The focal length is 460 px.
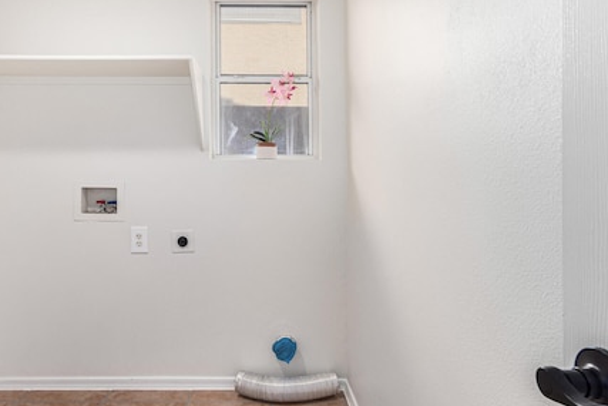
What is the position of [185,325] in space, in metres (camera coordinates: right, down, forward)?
(-0.63, 0.64, 2.43)

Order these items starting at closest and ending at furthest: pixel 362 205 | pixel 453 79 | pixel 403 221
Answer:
pixel 453 79 → pixel 403 221 → pixel 362 205

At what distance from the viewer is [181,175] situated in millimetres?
2364

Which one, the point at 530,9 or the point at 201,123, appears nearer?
the point at 530,9

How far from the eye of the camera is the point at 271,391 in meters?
2.31

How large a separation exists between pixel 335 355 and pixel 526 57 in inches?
78.2

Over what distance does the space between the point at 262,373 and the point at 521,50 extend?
2080mm

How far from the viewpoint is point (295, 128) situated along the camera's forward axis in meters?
2.52

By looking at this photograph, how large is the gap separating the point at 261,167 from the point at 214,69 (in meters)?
0.59

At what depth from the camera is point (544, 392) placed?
53 cm

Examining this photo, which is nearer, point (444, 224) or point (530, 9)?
point (530, 9)

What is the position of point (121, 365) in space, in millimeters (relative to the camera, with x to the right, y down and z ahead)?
(-962, 850, 2410)

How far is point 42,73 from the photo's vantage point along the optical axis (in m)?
2.19

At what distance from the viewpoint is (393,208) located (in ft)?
5.36

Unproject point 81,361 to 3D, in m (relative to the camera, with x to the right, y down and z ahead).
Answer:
(-1.17, 0.83, 2.39)

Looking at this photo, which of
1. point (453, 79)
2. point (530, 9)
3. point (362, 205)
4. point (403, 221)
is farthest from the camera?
point (362, 205)

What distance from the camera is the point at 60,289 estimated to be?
2.35m

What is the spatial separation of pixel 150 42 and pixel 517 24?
1929 millimetres

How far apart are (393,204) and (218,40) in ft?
4.69

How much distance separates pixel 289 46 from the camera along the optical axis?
250 centimetres

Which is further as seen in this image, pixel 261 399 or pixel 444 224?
pixel 261 399

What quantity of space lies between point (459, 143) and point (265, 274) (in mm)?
1545

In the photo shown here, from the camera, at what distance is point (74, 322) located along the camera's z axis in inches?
93.2
